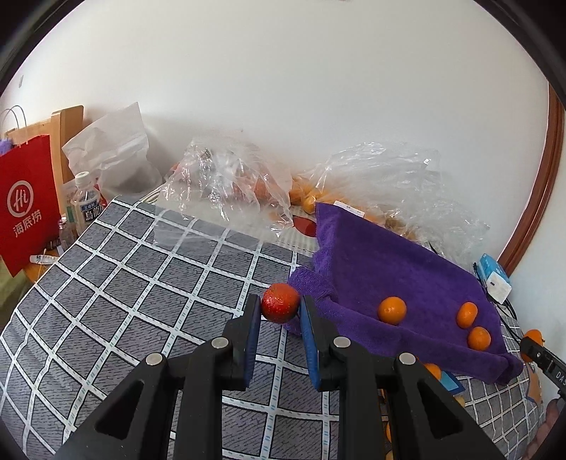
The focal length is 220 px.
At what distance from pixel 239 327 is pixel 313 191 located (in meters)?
0.328

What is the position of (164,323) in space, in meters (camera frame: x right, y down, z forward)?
(-0.093, 0.064, 0.150)

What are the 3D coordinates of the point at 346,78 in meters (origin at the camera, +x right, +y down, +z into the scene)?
(0.134, -0.335, 0.328)

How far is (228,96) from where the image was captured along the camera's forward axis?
38.1cm

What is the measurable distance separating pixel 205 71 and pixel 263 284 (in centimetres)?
47.4

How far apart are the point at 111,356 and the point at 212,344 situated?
0.114 metres

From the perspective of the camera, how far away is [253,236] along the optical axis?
0.264 m

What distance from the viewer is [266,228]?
0.266 meters

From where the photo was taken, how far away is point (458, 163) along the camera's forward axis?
35.8 cm

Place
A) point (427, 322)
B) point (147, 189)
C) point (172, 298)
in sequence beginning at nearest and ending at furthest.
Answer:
point (172, 298)
point (427, 322)
point (147, 189)

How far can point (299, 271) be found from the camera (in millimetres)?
182

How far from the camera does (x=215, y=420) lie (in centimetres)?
4.2

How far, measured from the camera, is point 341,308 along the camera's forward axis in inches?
6.52

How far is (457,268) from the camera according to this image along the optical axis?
0.307 metres

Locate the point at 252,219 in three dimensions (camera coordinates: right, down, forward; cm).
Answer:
(-3.4, -3.2, 27.1)

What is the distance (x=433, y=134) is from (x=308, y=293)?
0.457 meters

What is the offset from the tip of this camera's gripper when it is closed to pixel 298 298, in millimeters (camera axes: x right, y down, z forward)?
(10, -6, -16)

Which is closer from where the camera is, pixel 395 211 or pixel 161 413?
pixel 161 413

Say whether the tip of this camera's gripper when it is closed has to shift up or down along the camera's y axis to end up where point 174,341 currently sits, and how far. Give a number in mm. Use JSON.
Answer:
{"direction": "down", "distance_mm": 40}

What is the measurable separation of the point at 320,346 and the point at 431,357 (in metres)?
0.183

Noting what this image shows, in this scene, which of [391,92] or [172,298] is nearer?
[172,298]

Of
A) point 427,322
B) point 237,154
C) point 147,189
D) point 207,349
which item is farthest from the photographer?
point 147,189

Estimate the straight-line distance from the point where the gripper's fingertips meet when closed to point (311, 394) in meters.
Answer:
0.084

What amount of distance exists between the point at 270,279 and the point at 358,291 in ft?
0.341

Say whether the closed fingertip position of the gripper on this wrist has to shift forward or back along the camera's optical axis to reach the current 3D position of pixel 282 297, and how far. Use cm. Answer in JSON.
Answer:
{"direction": "back", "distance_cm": 2.1}

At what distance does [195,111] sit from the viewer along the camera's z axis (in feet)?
1.325

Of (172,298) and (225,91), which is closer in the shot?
(172,298)
